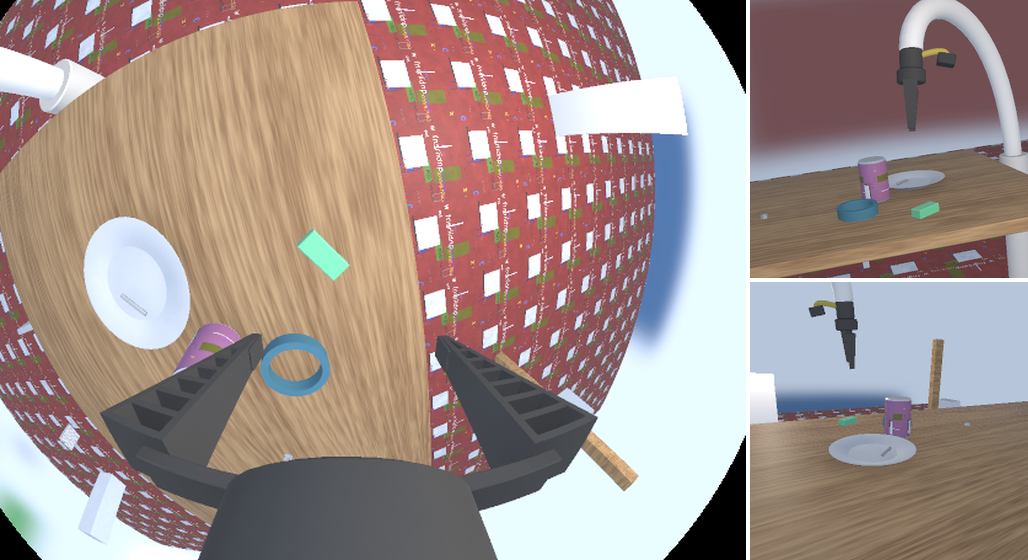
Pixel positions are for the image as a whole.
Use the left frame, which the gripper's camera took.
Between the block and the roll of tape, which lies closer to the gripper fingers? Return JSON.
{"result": "block"}

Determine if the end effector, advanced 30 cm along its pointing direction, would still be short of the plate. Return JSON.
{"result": false}

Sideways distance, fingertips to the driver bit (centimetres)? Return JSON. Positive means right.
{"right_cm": -30.5}

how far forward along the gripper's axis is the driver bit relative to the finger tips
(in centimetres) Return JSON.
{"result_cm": 13.2}

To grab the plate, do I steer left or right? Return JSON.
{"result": "left"}

